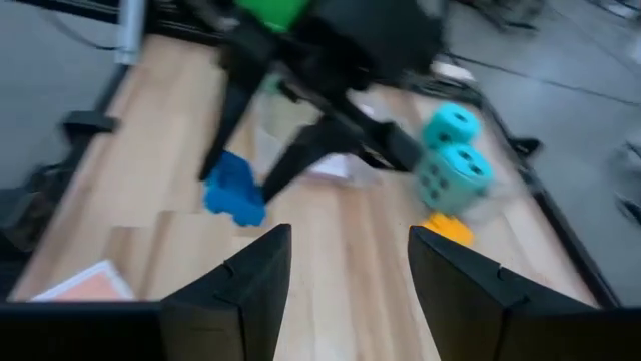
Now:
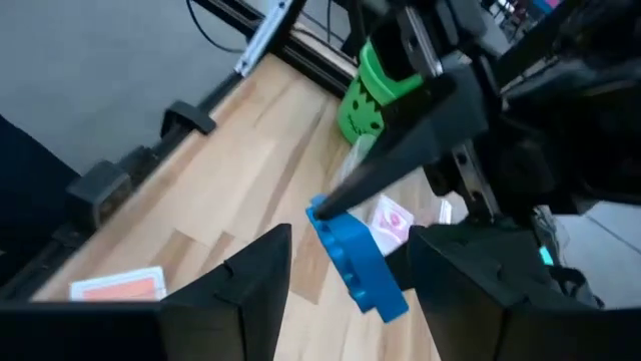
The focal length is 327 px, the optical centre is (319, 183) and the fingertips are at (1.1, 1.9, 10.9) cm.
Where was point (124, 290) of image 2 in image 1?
[81, 288]
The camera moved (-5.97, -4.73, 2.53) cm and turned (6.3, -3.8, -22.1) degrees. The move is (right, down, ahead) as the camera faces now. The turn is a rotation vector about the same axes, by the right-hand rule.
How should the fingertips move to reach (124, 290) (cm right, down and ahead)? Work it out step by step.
In image 1: (81, 288)
Lens distortion: small
Without the rotation = (81, 288) rotated by (-6.3, 3.8, 22.1) degrees = (79, 229)
Shift in y = 229 - 290 = -61 px
Pixels from centre = 229 - 183 = 46 px
Depth = (focal length * move down - pixels from centre * move ahead) / shift = (327 * (-4.73) - 46 * 2.53) / (-61) = (-1546.71 - 116.38) / (-61) = -1663.09 / (-61) = 27.3 cm
Right of the camera: about -16.4 cm
Down from the camera: about 9.1 cm
From the fingertips = (right, down, depth) - fingertips = (-16.4, 9.1, 27.3) - (1.1, 1.9, 10.9) = (-17.5, 7.2, 16.4) cm
Would the fingertips close on that exact spot? no
